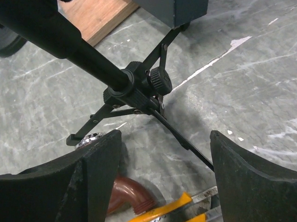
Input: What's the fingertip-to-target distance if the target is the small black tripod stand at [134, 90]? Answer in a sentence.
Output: From the end effector fingertips to the small black tripod stand at [134, 90] it is 4.0cm.
